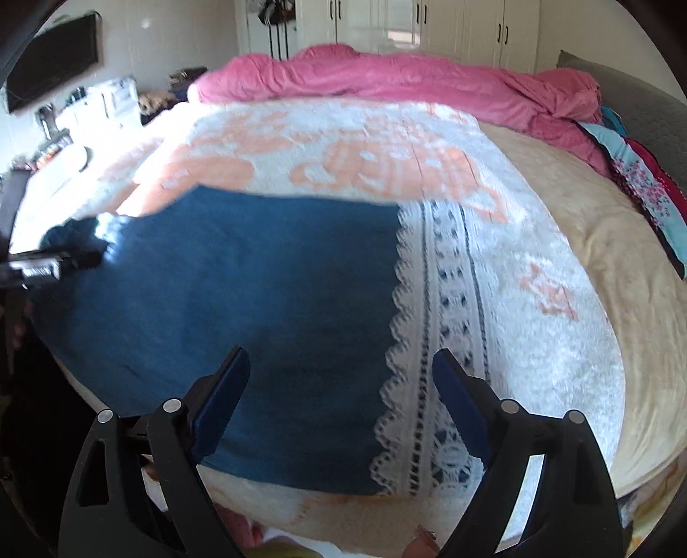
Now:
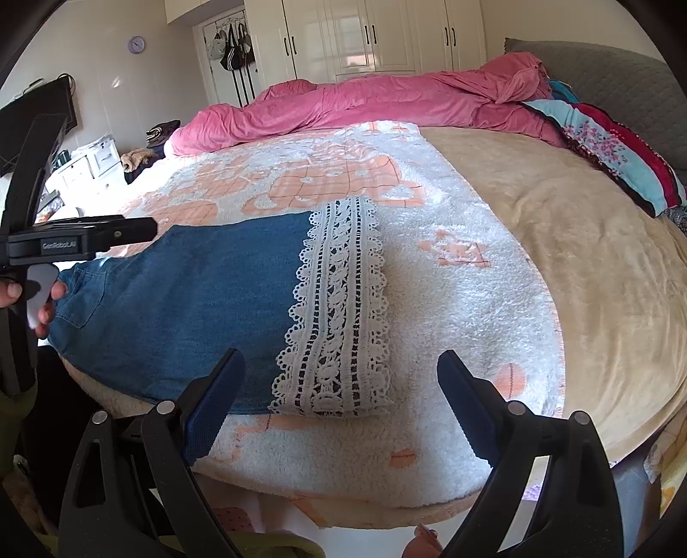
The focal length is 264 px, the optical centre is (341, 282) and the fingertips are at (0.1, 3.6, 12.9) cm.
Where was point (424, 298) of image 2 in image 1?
[533, 357]
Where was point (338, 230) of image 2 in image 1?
[443, 245]
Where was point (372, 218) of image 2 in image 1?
[478, 238]
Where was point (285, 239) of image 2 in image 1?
[365, 239]
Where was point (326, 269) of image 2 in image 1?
[437, 301]
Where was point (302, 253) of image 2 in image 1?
[398, 267]
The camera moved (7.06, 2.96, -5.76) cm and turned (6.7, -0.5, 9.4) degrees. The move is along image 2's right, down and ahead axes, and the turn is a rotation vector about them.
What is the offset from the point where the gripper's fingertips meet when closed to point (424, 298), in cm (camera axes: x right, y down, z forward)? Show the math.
Same point in image 1: (533, 357)
Lens distortion: too large to triangulate
Depth ≈ 18.3 cm
Right of the camera ≈ 6.0 cm
Down from the camera ≈ 1.2 cm
Offset = (right, down, depth) - fingertips = (6.0, 1.2, 18.3) - (0.1, 3.6, 12.9) = (5.9, -2.4, 5.4) cm
If I closed now, would that point be between the fingertips? no
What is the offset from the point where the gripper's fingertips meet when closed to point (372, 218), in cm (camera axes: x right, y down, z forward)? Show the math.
Same point in image 1: (478, 238)
Lens distortion: too large to triangulate
Depth ≈ 23.4 cm
Right of the camera = (x - centre x) · depth / focal length = (372 - 341) · 23.4 / 264 = 2.7 cm
Down from the camera = (y - centre y) · depth / focal length = (218 - 282) · 23.4 / 264 = -5.7 cm
Offset = (right, down, depth) - fingertips = (2.7, -5.7, 23.4) - (0.1, 3.6, 12.9) = (2.6, -9.3, 10.5) cm
If I closed now, would that point be between the fingertips? no
